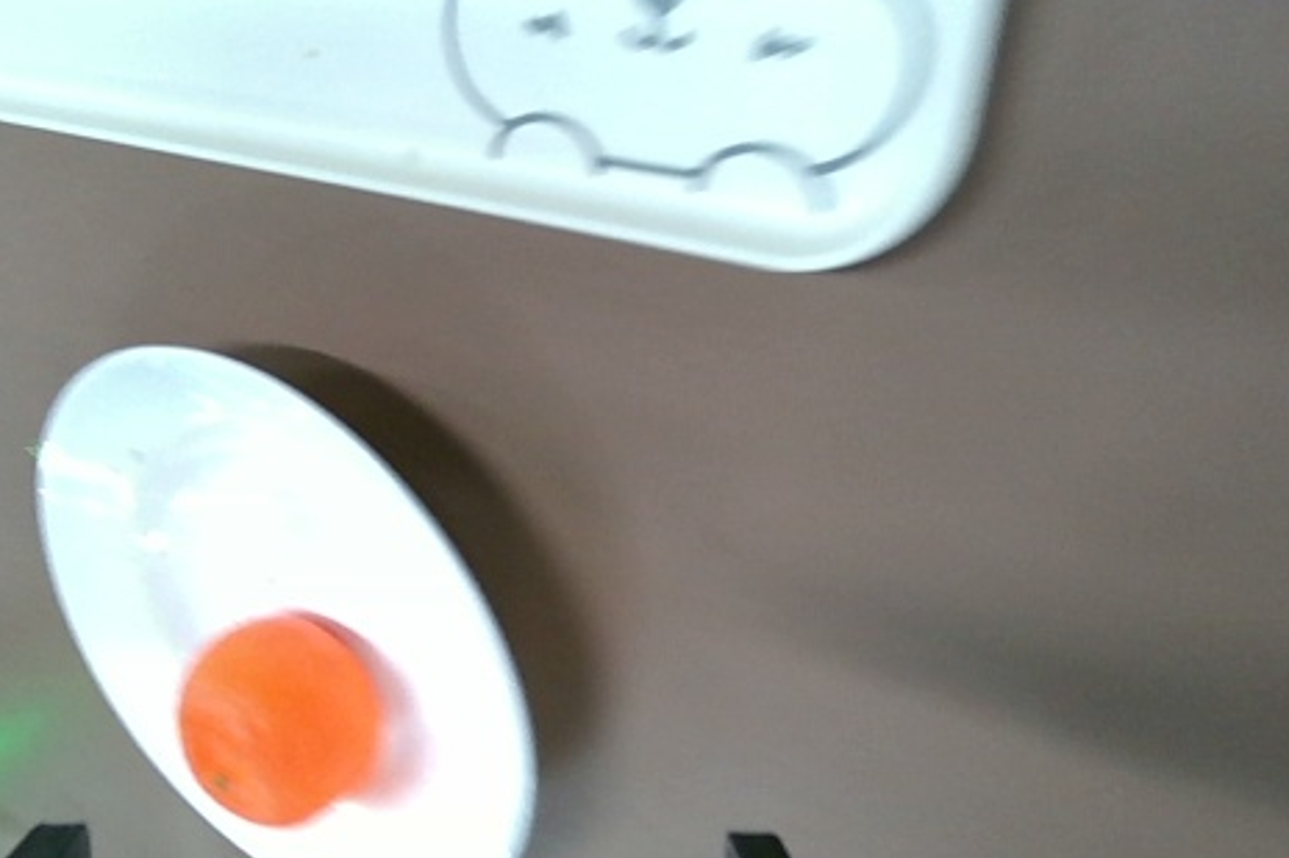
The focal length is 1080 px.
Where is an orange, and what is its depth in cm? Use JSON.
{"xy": [279, 709], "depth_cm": 34.5}
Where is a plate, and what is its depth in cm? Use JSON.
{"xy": [206, 501], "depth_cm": 38.3}
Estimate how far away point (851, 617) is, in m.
0.27
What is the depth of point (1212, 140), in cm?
19.2
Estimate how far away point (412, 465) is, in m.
0.34
